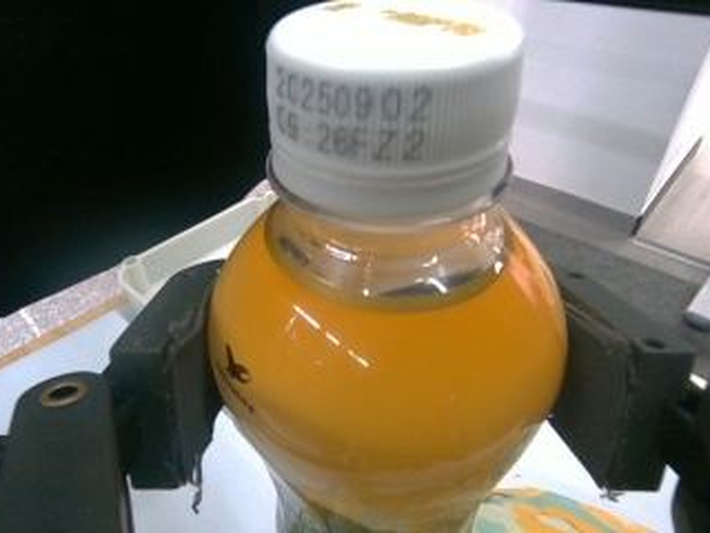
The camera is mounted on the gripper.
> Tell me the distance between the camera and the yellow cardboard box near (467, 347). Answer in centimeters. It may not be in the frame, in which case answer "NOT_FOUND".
NOT_FOUND
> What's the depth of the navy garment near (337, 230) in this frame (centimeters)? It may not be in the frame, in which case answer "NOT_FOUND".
NOT_FOUND
